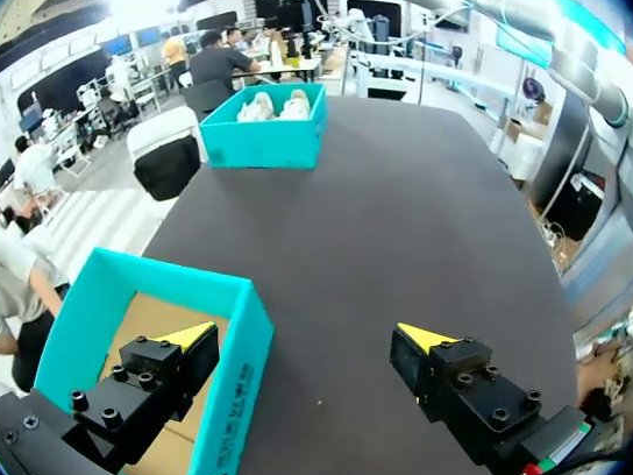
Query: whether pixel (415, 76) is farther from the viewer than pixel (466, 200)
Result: Yes.
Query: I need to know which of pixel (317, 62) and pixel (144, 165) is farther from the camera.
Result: pixel (317, 62)
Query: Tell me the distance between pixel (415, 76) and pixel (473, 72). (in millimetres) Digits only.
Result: 1346
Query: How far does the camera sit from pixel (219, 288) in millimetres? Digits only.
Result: 268
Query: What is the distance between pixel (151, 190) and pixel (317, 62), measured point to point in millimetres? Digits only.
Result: 1875
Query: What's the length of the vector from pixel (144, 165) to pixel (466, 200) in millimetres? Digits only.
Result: 1370
